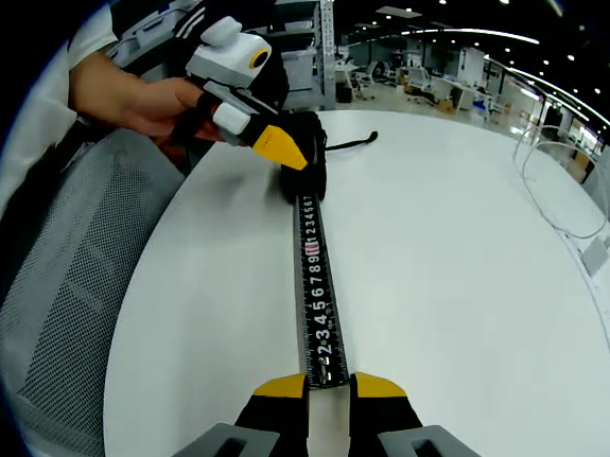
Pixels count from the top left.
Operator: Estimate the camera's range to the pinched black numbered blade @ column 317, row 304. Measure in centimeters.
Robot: 13.5 centimeters.
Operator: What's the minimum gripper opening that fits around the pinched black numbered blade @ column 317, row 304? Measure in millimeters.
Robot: 23 millimeters.
